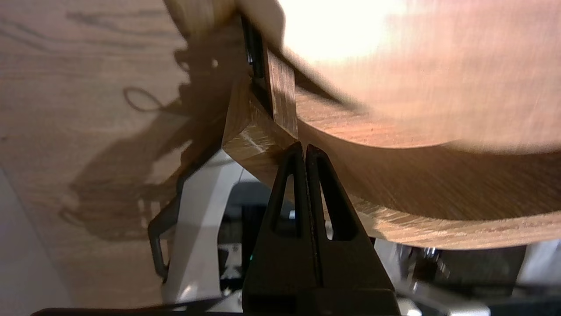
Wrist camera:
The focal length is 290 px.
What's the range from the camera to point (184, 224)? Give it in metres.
0.594

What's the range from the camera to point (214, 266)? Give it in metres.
0.645

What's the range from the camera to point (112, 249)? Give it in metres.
0.923

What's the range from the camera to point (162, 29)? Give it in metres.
0.685

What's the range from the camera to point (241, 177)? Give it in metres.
0.550

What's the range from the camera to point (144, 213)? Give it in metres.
0.883

